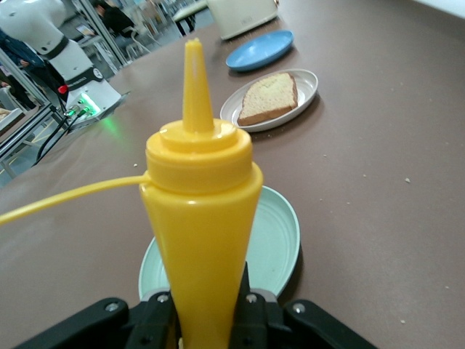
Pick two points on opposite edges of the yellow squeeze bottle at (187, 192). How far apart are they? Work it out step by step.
Actual size ≈ 3.8 cm
Edge pixels: (142, 183), (255, 207)
Size in the image = √((255 - 142)² + (207 - 183)²) = 116 px
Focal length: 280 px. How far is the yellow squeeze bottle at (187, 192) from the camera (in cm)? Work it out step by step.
Distance = focal length × actual size / size in the image = 280 × 3.8 / 116 = 9.2 cm
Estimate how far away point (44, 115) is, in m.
1.789
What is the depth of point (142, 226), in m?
0.447
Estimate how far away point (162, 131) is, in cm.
9.1
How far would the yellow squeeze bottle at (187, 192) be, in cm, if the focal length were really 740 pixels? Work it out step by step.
Distance = focal length × actual size / size in the image = 740 × 3.8 / 116 = 24.2 cm
